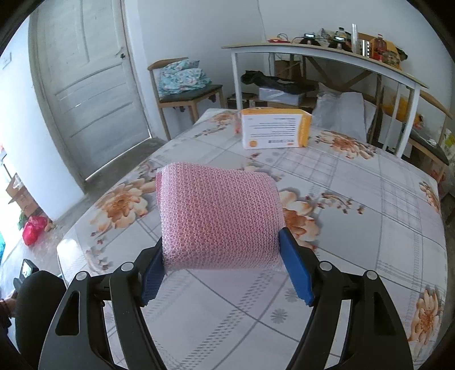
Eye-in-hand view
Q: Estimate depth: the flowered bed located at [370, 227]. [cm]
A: Approx. 17.2 cm
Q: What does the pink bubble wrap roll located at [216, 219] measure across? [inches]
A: Approx. 3.5 in
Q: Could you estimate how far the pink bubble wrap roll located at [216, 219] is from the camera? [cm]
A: Approx. 11.5 cm
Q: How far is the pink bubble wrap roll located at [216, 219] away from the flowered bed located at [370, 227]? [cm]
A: Approx. 21.2 cm
